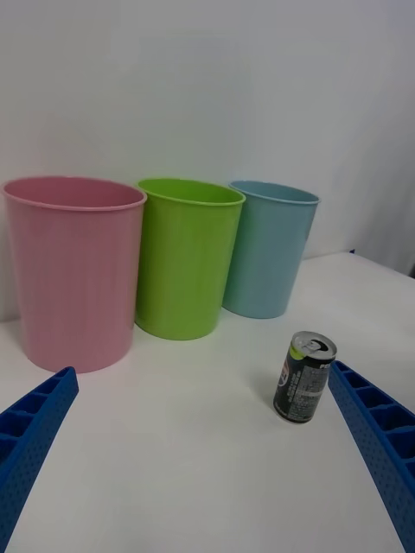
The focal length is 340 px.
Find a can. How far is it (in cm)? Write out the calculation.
Position in the image: (303, 378)
Endpoints: (289, 421), (318, 333)
Apparent size = √((318 − 289)² + (421 − 333)²) = 93 px
Physical size ≈ 11.3 cm
Distance from the camera = focal length × physical size ÷ apparent size = 340 × 11.3 ÷ 93 = 41.3 cm
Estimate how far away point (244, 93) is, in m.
0.61
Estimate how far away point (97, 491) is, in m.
0.30
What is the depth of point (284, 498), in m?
0.32
